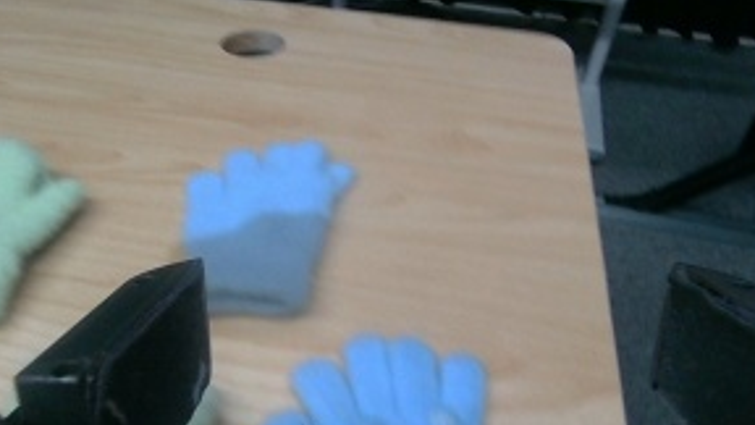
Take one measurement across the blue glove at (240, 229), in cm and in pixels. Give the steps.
Physical size ~ 7.2 cm
Edges: (184, 229), (329, 229)
Size in pixels = 329 - 184 = 145 px
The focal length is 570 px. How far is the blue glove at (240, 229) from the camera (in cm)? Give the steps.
Distance from the camera = focal length * physical size / size in pixels = 570 * 7.2 / 145 = 28.3 cm
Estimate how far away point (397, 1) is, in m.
2.010
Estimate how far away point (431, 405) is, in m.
0.216
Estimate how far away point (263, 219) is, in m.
0.281
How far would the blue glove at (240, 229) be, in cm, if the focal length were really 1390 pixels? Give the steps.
Distance from the camera = focal length * physical size / size in pixels = 1390 * 7.2 / 145 = 69.0 cm
